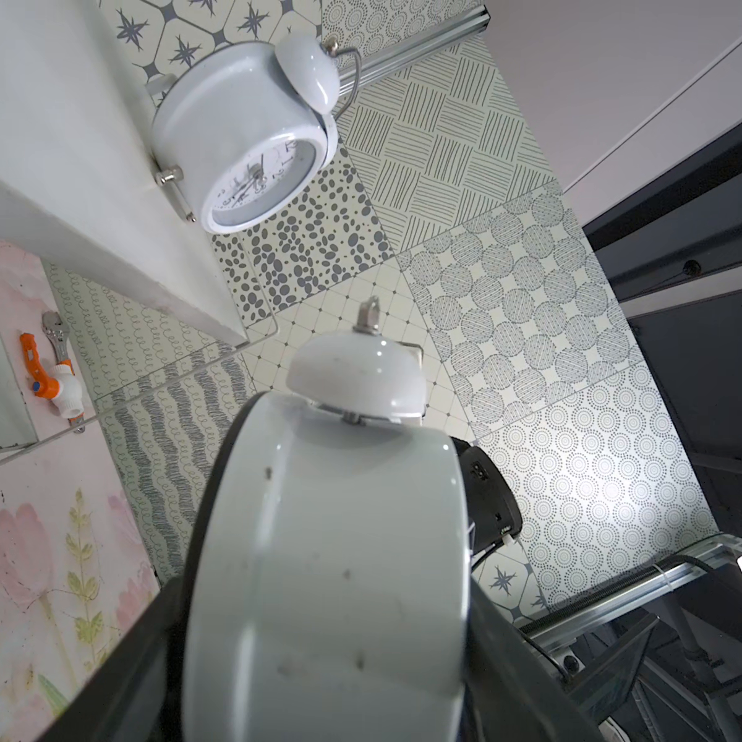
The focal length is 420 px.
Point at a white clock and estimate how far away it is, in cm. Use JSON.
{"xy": [245, 132], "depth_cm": 19.0}
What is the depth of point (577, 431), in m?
0.76
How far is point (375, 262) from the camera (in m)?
0.80
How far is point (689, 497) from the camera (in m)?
0.75
